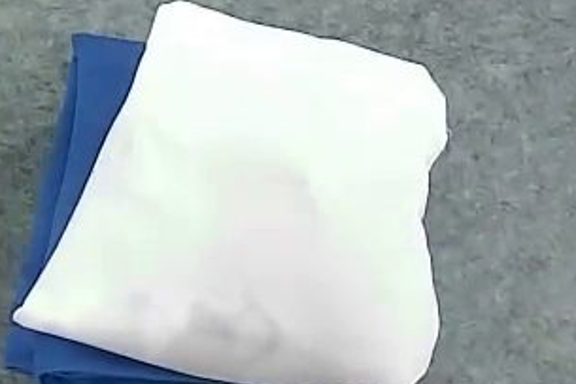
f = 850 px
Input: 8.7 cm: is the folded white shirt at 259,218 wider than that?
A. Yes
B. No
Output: A
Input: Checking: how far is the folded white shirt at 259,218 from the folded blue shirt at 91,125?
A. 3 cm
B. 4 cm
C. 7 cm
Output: C
